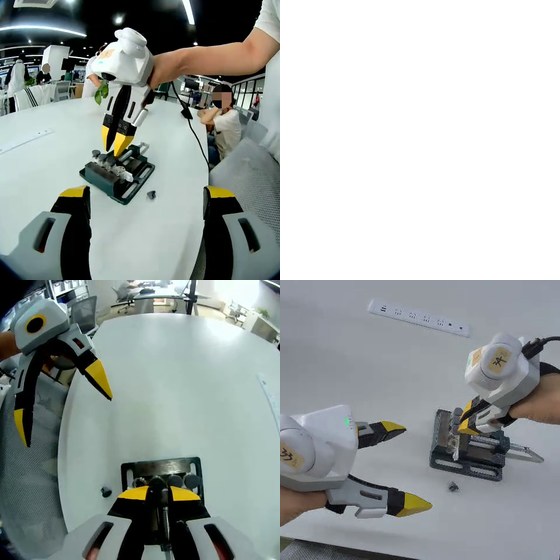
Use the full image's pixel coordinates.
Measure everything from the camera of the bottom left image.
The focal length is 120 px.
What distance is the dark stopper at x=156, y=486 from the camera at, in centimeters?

12.9

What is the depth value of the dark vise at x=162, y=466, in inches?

6.2

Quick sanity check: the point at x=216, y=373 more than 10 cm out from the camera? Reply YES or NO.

YES

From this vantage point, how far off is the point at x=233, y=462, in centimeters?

17.9

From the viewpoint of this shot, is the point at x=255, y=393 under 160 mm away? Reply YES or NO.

NO

